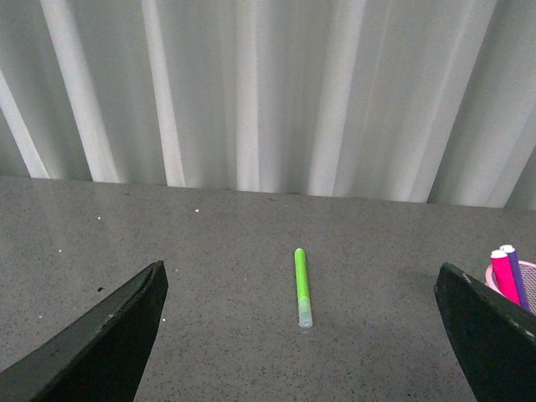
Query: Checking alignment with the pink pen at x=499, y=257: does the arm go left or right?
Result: right
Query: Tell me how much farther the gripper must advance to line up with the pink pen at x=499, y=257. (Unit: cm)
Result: 18.5 centimetres
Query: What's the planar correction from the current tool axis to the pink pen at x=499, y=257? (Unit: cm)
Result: right by 22.5 centimetres, down by 14.3 centimetres
